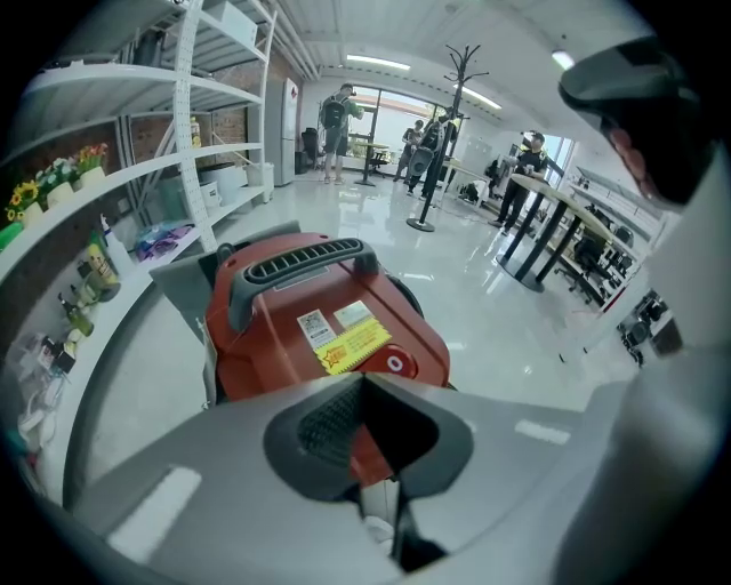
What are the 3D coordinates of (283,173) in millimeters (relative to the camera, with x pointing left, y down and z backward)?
(1071, -1666, -1906)

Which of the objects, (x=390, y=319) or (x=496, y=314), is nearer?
(x=390, y=319)

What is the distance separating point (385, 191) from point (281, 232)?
2.868 metres

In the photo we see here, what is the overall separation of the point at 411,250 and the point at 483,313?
594 mm

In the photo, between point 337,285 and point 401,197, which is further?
point 401,197

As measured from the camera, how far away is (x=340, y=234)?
113.2cm

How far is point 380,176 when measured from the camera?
413.3 centimetres

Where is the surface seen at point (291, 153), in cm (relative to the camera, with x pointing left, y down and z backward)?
(103.6, -207.1, -196.5)

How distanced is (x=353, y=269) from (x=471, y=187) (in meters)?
5.205

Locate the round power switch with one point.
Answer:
(396,365)

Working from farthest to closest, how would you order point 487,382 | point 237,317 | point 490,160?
point 490,160 > point 487,382 > point 237,317

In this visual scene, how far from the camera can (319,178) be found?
2.730 metres

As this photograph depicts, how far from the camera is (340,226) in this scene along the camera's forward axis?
4.042 ft

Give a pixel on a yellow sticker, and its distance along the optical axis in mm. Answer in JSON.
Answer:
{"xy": [355, 346], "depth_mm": 130}

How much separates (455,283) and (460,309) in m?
0.204

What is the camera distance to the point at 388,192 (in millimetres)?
2540

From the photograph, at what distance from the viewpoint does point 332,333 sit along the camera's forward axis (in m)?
0.135

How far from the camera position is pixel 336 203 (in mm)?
1658

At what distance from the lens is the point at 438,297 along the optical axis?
2.657 feet
